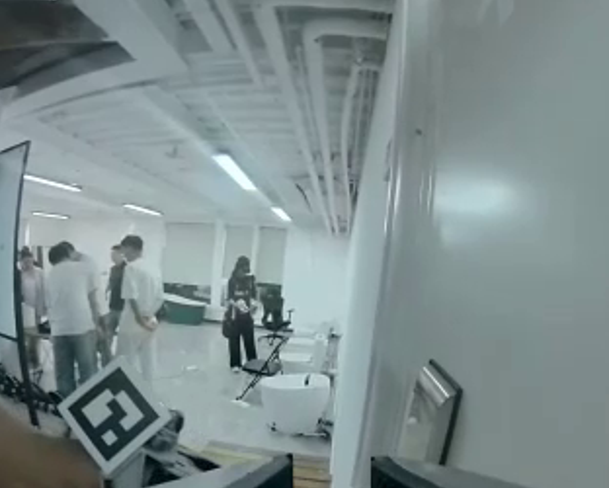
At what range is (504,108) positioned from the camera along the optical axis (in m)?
0.153

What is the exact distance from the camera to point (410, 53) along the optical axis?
38.4 centimetres

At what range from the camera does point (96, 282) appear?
7.750ft

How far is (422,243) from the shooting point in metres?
0.305

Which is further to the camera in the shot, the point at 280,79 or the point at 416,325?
the point at 280,79

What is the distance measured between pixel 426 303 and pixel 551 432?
0.644 feet

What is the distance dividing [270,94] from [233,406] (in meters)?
2.965

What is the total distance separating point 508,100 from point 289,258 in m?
4.792

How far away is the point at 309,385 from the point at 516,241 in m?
2.646

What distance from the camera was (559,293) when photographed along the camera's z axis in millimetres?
88

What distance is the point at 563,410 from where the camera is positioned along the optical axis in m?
0.068

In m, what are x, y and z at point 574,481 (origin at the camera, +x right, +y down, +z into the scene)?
(0.086, 0.070, 0.050)

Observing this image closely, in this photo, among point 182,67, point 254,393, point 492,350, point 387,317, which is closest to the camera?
point 492,350

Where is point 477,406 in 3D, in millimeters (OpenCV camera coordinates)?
(98, 88, 131)

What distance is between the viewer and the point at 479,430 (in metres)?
0.121

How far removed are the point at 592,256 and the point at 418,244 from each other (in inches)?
9.40

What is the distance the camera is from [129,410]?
0.169 m

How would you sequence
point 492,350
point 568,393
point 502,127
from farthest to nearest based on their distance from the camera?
1. point 502,127
2. point 492,350
3. point 568,393

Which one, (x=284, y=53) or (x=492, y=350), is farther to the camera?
(x=284, y=53)

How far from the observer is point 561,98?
0.098 metres

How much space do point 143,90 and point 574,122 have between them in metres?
2.392

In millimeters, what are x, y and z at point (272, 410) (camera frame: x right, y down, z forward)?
(-327, 1530, 2431)

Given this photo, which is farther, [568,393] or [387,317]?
[387,317]
